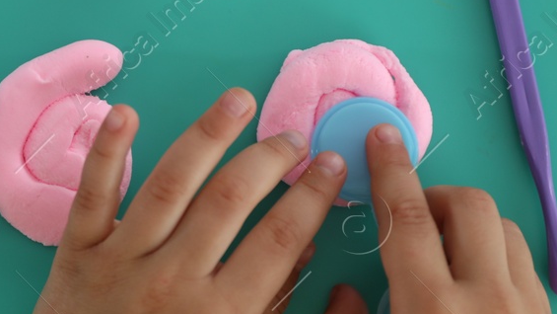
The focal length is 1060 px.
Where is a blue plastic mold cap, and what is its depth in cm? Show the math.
Pixel: (353, 134)
Endpoints: (339, 195), (382, 101)
Span in pixels = √((382 - 339)² + (195 - 101)²) = 103 px
Real span ≈ 2.8 cm
Distance from the camera = focal length · real span / span in pixels = 1060 · 2.8 / 103 = 28.8 cm
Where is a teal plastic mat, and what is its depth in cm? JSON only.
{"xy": [176, 10], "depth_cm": 31.1}
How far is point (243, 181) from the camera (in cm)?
27.4
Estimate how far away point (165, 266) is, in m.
0.271
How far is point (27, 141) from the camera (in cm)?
30.0
